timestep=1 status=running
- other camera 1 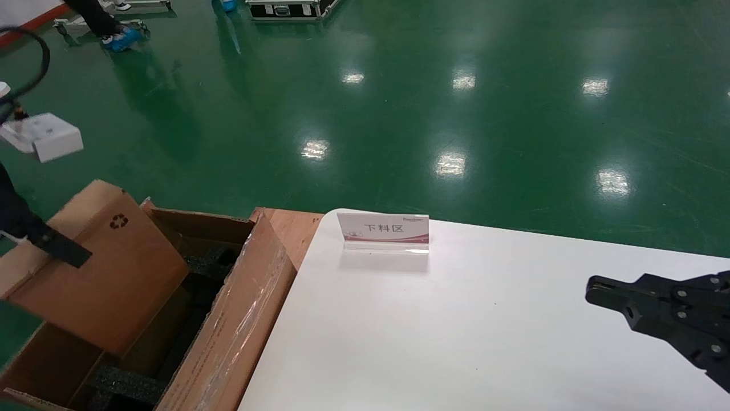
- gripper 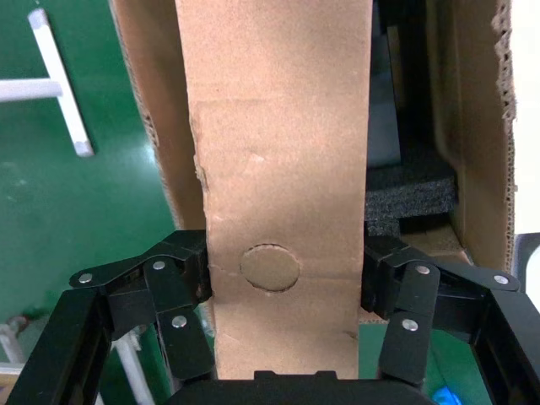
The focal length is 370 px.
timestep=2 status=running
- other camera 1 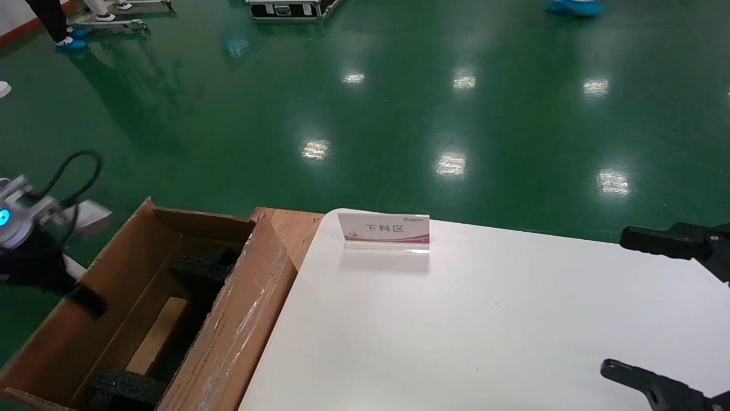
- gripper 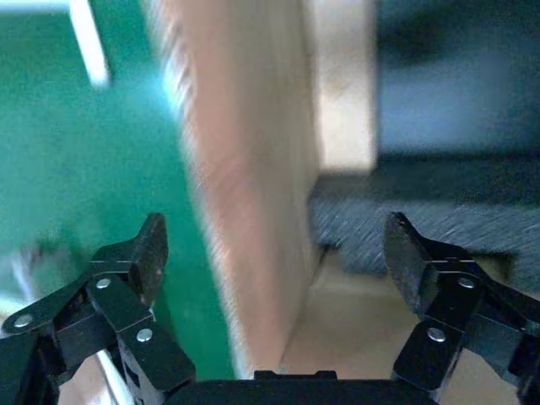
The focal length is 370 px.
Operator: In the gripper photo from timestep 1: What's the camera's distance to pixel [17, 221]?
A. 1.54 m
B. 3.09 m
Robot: A
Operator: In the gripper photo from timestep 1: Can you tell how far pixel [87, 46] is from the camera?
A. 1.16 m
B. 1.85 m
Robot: A
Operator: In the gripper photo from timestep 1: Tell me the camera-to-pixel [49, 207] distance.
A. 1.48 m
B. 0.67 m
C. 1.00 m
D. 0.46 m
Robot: A
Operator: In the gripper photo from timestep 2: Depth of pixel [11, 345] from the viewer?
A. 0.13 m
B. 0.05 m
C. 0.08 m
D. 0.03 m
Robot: C
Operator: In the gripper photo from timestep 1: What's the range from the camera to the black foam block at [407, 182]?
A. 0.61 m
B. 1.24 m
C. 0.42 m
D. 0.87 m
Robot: C
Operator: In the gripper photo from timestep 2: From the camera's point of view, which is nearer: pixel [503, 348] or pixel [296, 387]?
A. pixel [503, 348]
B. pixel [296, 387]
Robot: B
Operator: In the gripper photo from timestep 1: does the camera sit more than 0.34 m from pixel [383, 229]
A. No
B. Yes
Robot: B
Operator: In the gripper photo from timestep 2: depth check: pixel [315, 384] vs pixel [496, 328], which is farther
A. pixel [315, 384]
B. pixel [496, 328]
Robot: B
